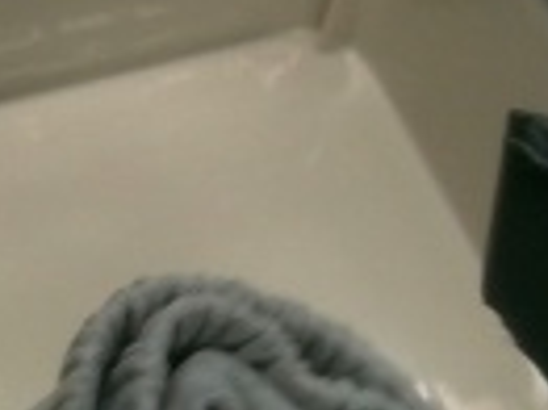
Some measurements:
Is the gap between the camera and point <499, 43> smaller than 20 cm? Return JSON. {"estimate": false}
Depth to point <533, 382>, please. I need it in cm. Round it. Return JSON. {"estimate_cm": 26}
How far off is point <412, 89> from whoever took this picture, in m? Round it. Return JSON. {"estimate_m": 0.28}
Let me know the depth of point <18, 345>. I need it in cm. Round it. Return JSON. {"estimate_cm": 24}
